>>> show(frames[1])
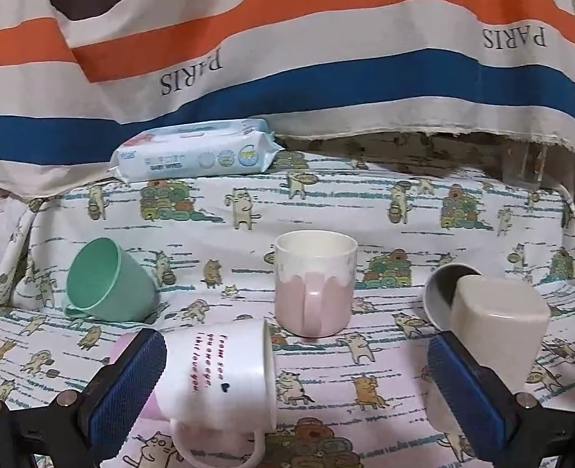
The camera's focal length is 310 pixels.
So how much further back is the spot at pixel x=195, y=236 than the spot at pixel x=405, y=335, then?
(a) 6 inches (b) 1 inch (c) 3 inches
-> (c)
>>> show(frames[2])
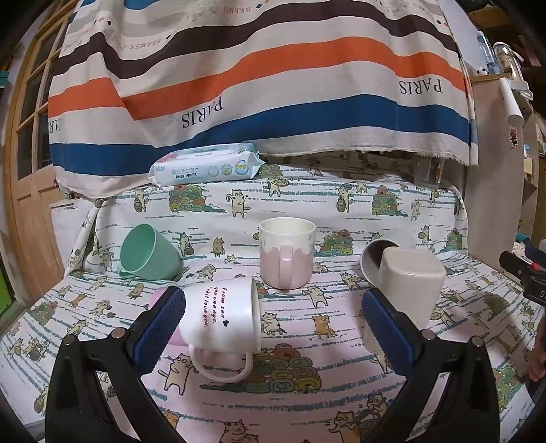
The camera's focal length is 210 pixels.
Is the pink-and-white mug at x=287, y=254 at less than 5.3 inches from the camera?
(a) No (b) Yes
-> (a)
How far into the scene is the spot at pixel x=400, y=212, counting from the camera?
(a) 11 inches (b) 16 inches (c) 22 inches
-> (b)
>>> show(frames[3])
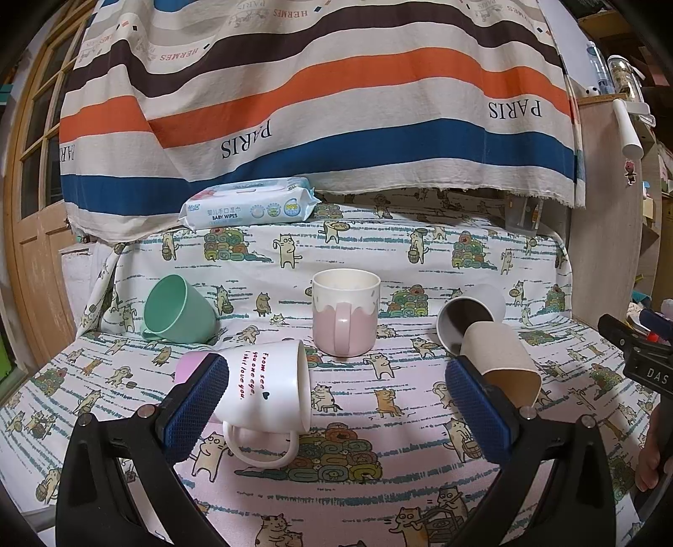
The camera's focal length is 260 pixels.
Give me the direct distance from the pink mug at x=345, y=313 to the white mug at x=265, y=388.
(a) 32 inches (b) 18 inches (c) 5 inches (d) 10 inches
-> (c)
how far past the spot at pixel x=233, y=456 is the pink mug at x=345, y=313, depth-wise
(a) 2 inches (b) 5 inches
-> (b)
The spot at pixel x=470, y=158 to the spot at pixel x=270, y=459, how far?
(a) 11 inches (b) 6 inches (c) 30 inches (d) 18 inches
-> (d)
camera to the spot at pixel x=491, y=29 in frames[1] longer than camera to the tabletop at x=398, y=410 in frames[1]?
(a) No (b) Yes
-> (b)
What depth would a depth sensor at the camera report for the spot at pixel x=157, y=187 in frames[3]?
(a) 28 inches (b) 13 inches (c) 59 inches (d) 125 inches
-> (b)
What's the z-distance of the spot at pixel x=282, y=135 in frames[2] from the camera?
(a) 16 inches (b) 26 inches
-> (a)
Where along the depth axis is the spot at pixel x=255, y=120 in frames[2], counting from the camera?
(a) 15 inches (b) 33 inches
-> (a)
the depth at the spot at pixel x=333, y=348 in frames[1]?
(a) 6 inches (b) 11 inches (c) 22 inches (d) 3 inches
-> (b)
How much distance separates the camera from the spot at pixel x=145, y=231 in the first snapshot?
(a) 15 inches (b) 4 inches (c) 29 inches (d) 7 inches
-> (a)
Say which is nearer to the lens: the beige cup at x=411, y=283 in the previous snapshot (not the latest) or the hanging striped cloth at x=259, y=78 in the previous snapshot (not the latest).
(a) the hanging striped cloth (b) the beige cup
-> (b)
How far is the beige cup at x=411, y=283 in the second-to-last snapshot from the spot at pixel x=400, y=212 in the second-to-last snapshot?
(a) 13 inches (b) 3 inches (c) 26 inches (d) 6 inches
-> (a)
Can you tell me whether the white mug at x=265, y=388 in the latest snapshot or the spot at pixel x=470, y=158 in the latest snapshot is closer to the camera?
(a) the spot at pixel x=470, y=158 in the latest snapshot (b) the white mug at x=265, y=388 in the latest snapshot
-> (b)
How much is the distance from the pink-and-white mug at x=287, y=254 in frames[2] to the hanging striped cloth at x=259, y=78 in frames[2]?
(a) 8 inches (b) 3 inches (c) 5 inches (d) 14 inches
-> (d)
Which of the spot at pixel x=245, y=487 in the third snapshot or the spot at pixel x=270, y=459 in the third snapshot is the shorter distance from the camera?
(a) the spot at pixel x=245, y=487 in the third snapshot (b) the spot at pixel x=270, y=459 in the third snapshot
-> (a)
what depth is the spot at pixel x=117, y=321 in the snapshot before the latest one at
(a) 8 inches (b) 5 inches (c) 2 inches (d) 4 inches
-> (a)
